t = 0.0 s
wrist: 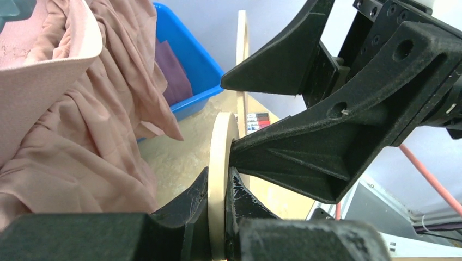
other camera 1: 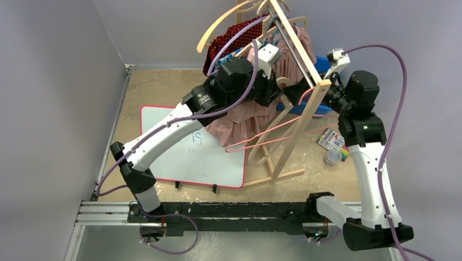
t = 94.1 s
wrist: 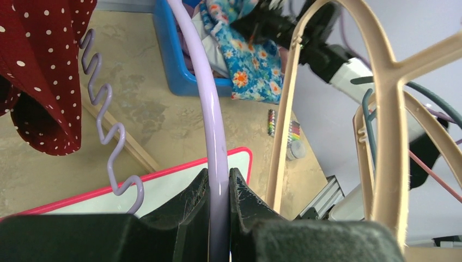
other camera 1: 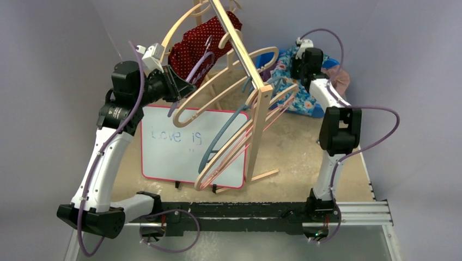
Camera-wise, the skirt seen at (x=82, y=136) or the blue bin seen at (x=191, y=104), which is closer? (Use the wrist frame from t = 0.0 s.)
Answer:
skirt
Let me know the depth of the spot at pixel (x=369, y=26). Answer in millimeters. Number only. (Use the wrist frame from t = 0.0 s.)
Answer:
158
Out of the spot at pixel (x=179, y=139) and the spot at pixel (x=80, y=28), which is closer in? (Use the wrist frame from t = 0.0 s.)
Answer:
spot at pixel (x=80, y=28)
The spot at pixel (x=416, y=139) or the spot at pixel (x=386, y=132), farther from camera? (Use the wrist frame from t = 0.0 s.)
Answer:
spot at pixel (x=416, y=139)
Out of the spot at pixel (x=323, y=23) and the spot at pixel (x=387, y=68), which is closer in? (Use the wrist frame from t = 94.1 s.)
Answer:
spot at pixel (x=387, y=68)
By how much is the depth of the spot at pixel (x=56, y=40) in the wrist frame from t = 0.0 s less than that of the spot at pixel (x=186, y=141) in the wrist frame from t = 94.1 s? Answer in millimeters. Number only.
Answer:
414
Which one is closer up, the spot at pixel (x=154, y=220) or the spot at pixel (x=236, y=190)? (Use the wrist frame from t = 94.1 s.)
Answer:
spot at pixel (x=154, y=220)
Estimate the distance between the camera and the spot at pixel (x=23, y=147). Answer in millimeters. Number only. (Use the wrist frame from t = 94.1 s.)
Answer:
386
